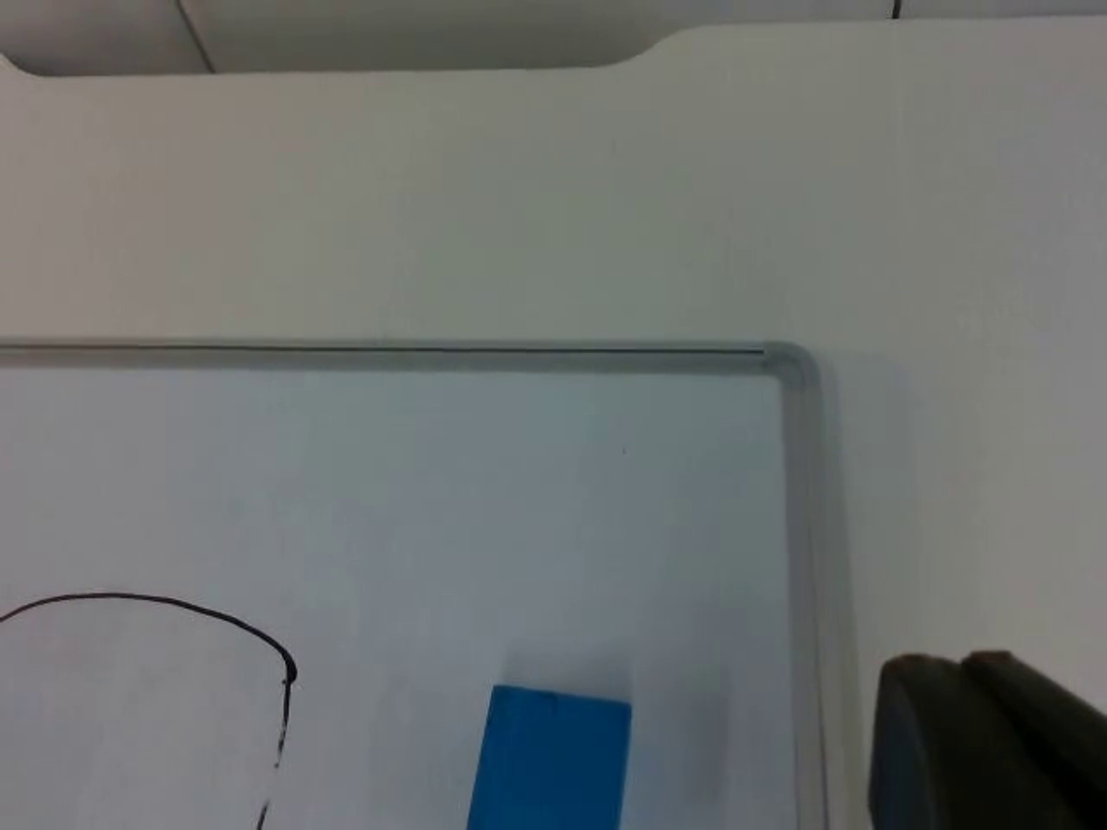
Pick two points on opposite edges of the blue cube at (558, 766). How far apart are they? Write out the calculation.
Physical size ~ 4.8 cm
Edge pixels: (481, 756), (623, 776)
Size in pixels = sqrt((623 - 481)**2 + (776 - 756)**2) = 143 px
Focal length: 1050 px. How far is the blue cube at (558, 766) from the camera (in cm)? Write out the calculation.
Depth = focal length * physical size / size in pixels = 1050 * 4.8 / 143 = 35.2 cm
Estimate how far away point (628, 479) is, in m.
0.459
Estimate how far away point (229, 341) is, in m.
0.513
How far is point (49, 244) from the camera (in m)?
0.560
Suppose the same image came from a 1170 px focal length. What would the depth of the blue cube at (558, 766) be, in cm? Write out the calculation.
Depth = focal length * physical size / size in pixels = 1170 * 4.8 / 143 = 39.3 cm
